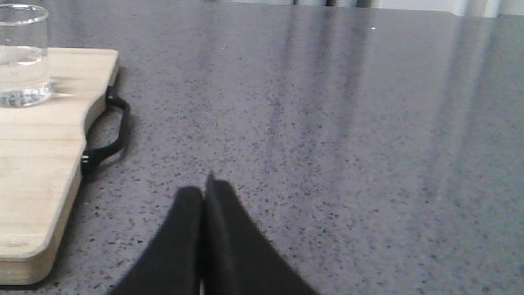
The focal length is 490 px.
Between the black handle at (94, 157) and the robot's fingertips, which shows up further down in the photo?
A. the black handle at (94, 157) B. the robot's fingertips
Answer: B
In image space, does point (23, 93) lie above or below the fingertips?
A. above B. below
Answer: A
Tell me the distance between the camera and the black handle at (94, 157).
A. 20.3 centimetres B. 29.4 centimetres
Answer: B
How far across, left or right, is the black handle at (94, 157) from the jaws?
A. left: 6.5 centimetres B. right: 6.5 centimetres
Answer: A
